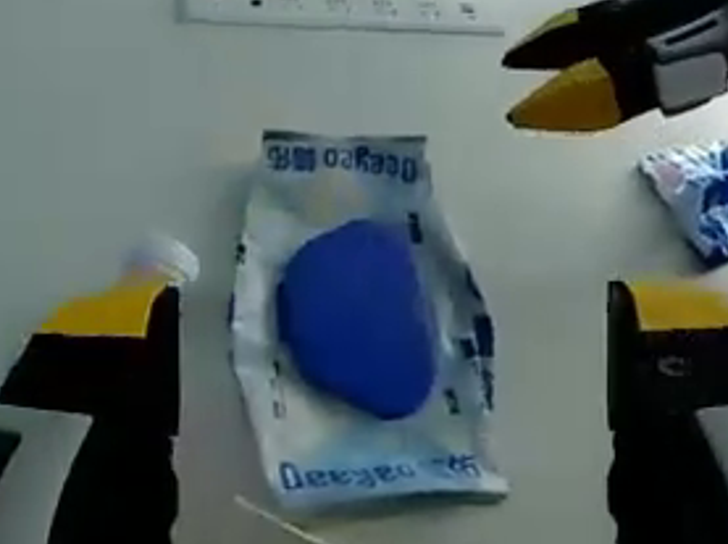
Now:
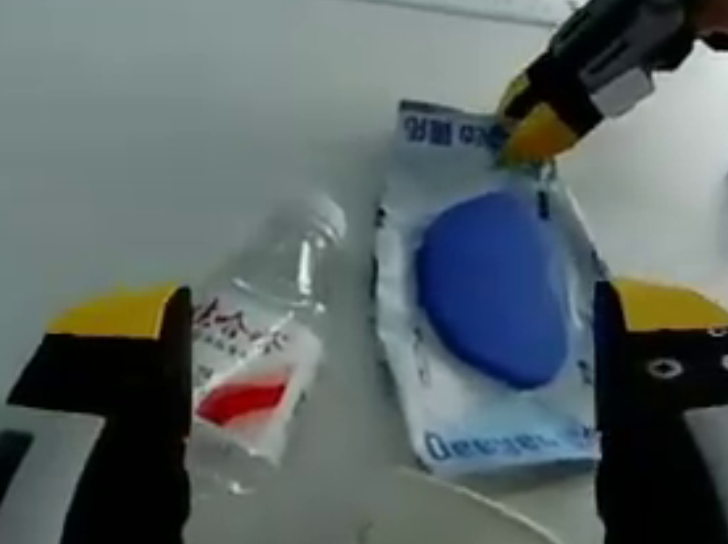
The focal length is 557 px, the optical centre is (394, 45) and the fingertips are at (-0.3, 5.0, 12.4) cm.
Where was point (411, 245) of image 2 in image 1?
[272, 278]
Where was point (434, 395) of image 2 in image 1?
[289, 427]
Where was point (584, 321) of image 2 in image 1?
[457, 347]
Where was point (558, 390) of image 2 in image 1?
[424, 419]
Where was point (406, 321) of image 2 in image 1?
[264, 355]
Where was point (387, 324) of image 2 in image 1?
[243, 359]
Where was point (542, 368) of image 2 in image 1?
[406, 397]
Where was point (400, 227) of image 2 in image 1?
[262, 260]
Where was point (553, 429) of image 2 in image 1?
[415, 459]
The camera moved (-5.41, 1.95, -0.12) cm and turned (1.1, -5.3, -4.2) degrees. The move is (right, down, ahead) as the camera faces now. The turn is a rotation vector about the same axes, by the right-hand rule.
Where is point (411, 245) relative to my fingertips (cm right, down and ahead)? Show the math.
Same point in image 1: (272, 278)
Lens distortion: too large to triangulate
Estimated depth: about 25.8 cm
Right of the camera: about 0.8 cm
Down from the camera: about 9.7 cm
Offset = (right, down, depth) - fingertips = (0.8, 9.7, 25.8) - (-0.3, 5.0, 12.4) = (1.1, 4.7, 13.4) cm
Between the fingers? no
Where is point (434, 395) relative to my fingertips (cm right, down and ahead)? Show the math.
Same point in image 1: (289, 427)
Lens distortion: too large to triangulate
Estimated depth: about 19.4 cm
Right of the camera: about 1.7 cm
Down from the camera: about 14.3 cm
Offset = (right, down, depth) - fingertips = (1.7, 14.3, 19.4) - (-0.3, 5.0, 12.4) = (2.0, 9.3, 7.0) cm
Between the fingers? no
